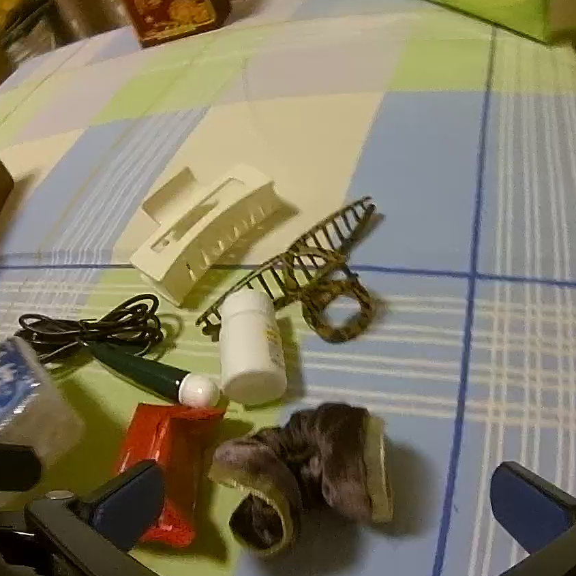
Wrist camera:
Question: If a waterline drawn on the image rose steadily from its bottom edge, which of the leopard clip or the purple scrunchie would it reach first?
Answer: the purple scrunchie

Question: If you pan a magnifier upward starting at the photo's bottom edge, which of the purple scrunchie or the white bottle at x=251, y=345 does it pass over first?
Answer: the purple scrunchie

